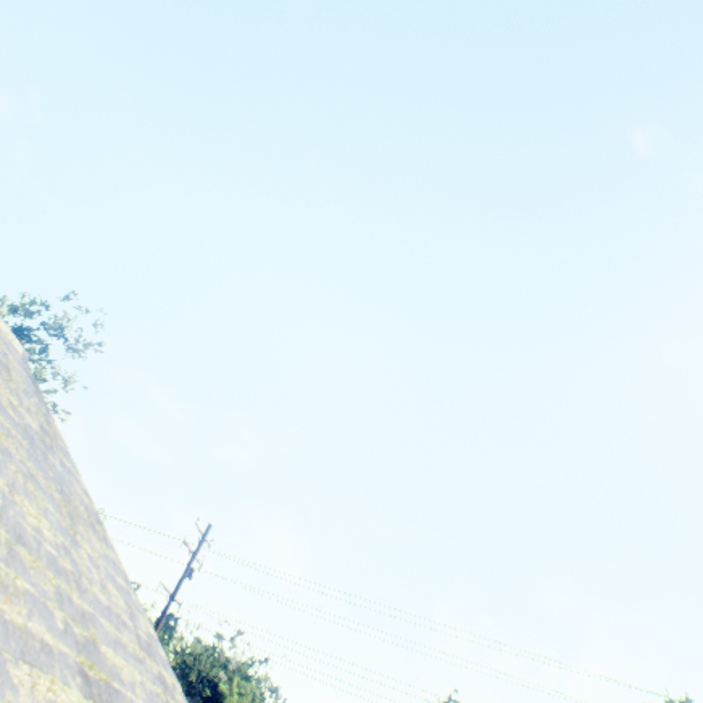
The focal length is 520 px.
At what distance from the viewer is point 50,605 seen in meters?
4.25

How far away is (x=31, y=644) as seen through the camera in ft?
11.9

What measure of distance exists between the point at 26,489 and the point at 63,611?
50.0 inches

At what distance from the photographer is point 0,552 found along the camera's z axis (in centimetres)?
382

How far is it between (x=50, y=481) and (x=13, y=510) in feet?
4.83

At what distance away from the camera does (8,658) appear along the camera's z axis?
326 centimetres

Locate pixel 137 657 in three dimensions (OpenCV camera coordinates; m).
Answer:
(-2.48, 3.50, 5.84)

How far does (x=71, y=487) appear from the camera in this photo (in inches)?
256

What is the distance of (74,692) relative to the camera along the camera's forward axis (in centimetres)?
394

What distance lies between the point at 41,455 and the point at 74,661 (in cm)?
259

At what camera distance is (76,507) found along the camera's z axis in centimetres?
630

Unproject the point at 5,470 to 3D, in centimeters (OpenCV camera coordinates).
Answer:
(-330, 112, 466)

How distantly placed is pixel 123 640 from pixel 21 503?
209 cm

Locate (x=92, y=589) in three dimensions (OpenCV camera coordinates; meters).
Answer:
(-2.83, 2.57, 5.44)

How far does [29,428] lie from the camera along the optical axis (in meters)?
5.98

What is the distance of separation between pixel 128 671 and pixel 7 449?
104 inches

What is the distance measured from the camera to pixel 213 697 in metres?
31.0
